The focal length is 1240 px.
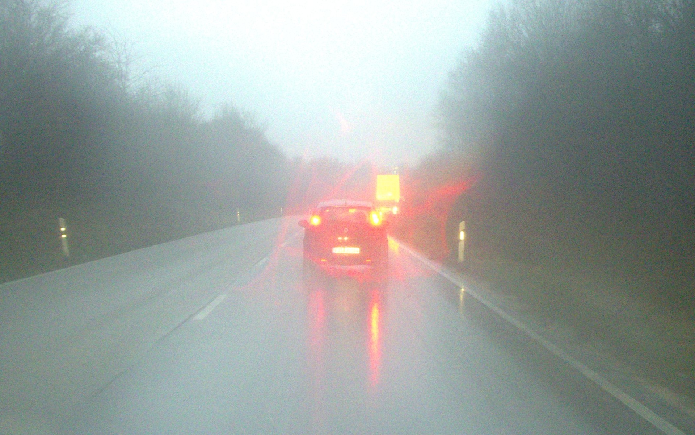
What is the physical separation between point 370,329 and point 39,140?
24.6m

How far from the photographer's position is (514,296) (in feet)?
63.9

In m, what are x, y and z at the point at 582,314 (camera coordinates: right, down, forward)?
(3.11, 1.31, 16.25)

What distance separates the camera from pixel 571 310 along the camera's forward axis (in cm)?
1684

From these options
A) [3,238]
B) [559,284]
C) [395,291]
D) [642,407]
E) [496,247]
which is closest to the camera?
[642,407]

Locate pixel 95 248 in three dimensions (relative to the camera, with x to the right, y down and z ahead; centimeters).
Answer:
(-578, 82, 2877)

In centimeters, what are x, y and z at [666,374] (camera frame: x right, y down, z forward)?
(284, 141, 1095)

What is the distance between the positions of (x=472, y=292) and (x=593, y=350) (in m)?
16.4

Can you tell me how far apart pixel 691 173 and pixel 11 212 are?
1993 centimetres

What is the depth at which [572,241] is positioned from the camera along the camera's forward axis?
40.9m

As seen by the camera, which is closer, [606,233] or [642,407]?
[642,407]

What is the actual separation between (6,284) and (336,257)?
6.07 m

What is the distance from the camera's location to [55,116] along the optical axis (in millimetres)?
44358

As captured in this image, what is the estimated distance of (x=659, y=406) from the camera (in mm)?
9253

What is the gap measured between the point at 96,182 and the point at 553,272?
30.6 meters

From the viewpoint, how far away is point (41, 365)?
10.9 meters

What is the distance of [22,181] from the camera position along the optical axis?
40093 mm

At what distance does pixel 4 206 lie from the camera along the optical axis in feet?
120

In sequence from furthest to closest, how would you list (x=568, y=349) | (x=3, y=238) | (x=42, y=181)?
(x=42, y=181) → (x=3, y=238) → (x=568, y=349)

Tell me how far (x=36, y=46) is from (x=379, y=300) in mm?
24864

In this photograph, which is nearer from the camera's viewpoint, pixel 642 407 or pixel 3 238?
pixel 642 407

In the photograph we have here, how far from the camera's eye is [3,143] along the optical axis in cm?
3974

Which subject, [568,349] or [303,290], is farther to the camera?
[303,290]
